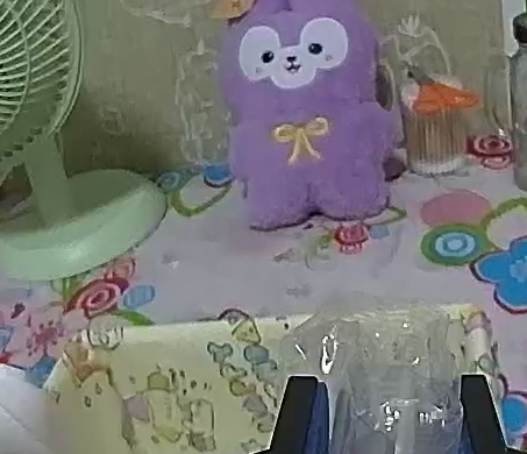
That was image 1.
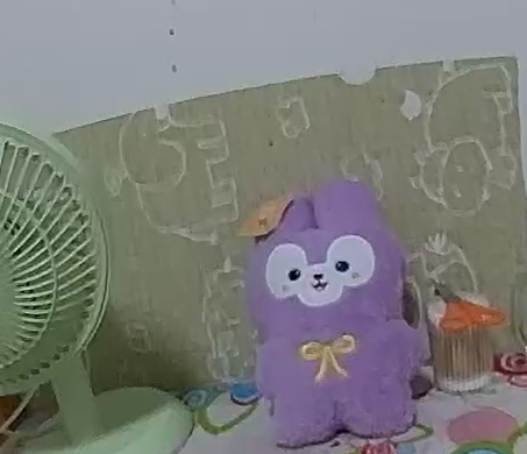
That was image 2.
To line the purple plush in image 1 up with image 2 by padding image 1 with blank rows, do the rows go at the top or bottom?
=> top
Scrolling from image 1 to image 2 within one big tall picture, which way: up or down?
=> up
